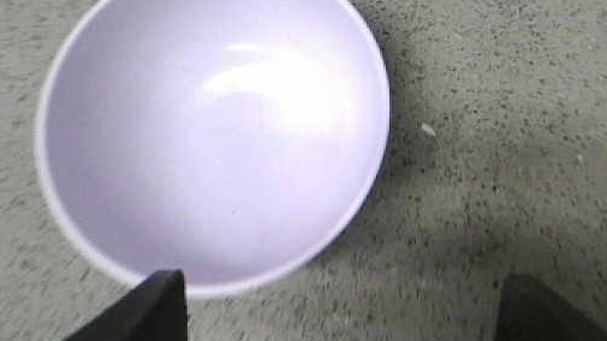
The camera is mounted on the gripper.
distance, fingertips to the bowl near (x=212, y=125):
18 cm
